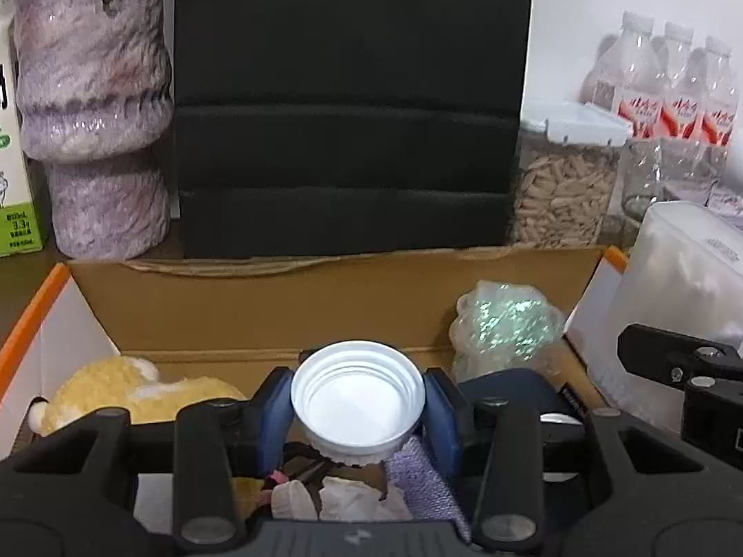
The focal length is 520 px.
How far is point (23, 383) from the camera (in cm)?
18.5
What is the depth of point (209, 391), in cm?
17.8
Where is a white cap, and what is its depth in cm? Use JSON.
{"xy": [633, 21], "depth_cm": 40.5}
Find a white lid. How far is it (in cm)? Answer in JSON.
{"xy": [358, 393], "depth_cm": 14.5}
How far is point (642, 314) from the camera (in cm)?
17.5
